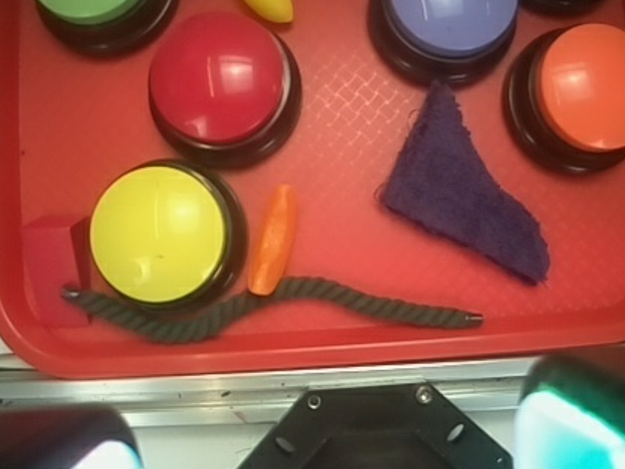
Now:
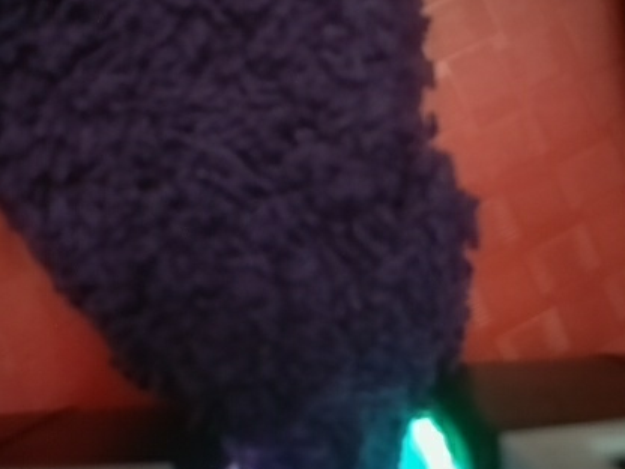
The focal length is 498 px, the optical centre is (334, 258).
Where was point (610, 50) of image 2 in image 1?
[520, 156]
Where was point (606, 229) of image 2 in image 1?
[534, 191]
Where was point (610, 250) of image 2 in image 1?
[536, 195]
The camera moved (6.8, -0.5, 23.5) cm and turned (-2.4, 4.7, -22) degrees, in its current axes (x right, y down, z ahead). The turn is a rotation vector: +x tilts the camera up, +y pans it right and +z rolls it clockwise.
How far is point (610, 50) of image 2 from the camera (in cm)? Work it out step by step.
Same point in image 1: (520, 156)
Lens distortion: too large to triangulate
Estimated depth ~ 5.9 cm
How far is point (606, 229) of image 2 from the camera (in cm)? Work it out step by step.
Same point in image 1: (534, 191)
Lens distortion: small
Corrected for the turn = (534, 191) rotated by (2.4, -4.7, 22) degrees = (503, 243)
Disparity in x = 503 - 606 = -103 px
Pixels from centre = 503 - 334 = 169 px
Depth = (focal length * move right - pixels from centre * move ahead) / disparity = (498 * 6.8 - 169 * 23.5) / (-103) = (3386.4 - 3971.5) / (-103) = -585.1 / (-103) = 5.7 cm
